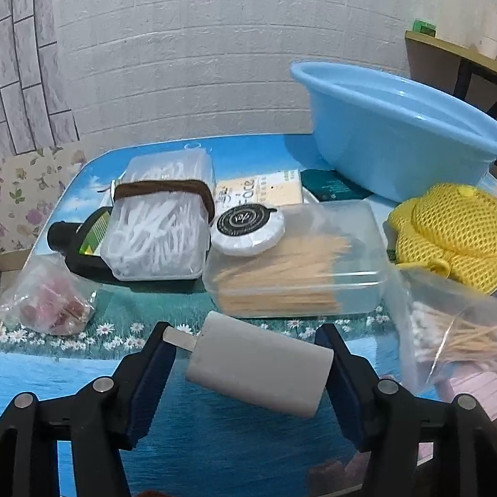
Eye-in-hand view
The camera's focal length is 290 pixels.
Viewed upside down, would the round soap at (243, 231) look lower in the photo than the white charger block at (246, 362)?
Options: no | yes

yes

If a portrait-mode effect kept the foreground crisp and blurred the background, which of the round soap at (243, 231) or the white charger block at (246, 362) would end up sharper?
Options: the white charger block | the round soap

the white charger block

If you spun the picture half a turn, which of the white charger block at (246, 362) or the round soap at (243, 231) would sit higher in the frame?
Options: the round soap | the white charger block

the white charger block

